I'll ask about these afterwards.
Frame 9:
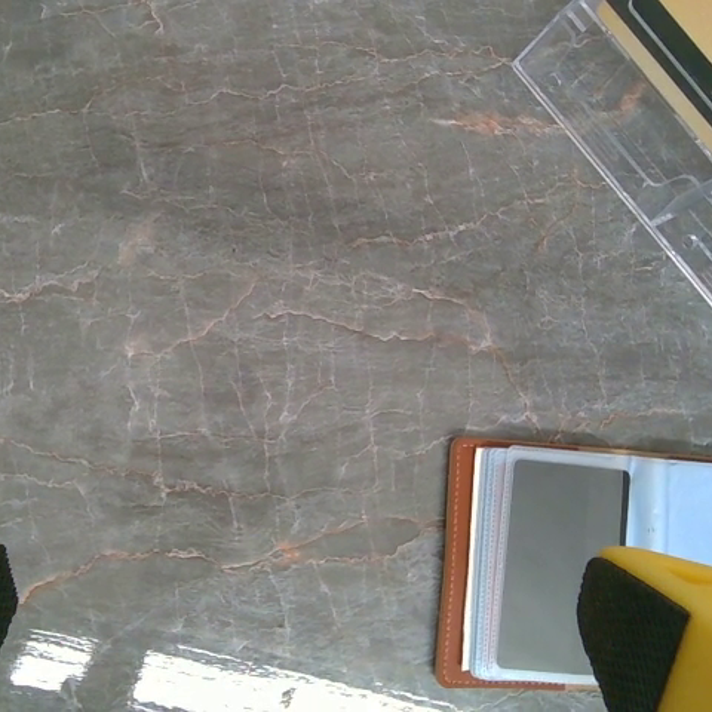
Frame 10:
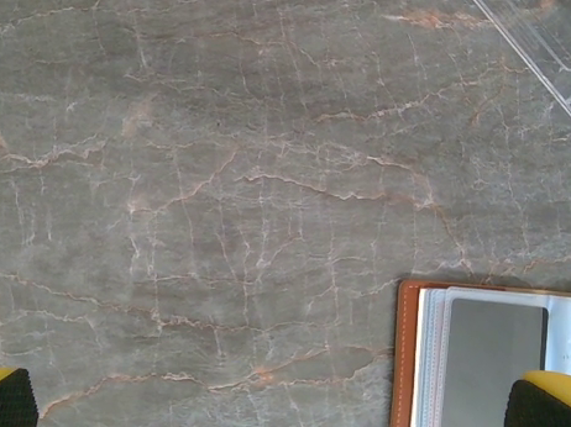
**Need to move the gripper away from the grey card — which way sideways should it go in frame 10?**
left

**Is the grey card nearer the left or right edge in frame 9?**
right

